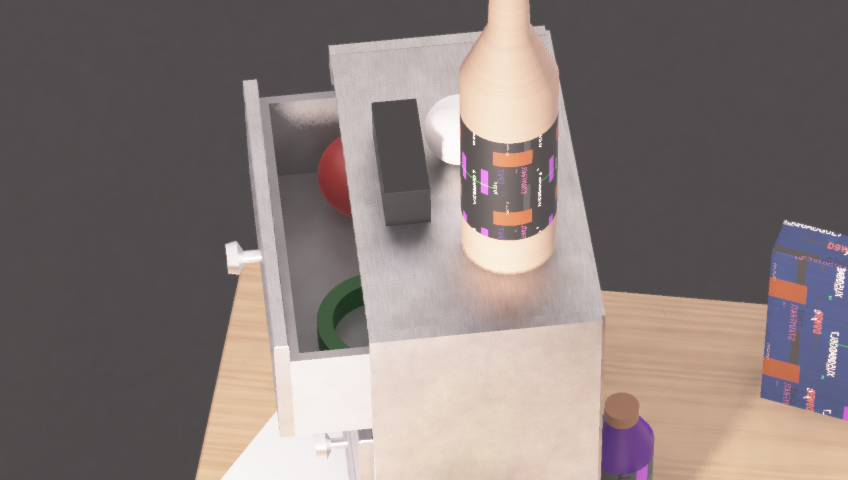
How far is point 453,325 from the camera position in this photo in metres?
2.882

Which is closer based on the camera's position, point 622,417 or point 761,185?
point 622,417

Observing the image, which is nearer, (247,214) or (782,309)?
(782,309)

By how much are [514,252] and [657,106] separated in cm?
167.1

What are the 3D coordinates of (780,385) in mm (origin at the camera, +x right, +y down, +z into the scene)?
(320, 130, 3312)

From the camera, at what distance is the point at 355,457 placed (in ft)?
10.082

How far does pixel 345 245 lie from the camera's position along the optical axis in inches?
122.33

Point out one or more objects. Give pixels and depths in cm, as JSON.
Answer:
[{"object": "bottle", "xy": [625, 440], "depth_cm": 315.4}]

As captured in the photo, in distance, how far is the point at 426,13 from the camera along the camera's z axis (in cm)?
466.2

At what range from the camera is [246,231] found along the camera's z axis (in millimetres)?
4418

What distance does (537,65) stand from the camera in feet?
9.102

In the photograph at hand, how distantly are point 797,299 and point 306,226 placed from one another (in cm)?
44.1

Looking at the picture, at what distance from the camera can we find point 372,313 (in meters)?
2.892

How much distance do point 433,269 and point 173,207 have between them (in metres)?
1.556

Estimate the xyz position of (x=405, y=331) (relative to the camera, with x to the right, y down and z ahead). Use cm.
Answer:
(-1.4, 7.1, 287.9)

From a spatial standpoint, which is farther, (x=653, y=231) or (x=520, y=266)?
(x=653, y=231)

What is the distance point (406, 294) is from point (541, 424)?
16.4cm

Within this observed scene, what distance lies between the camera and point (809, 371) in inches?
129.31
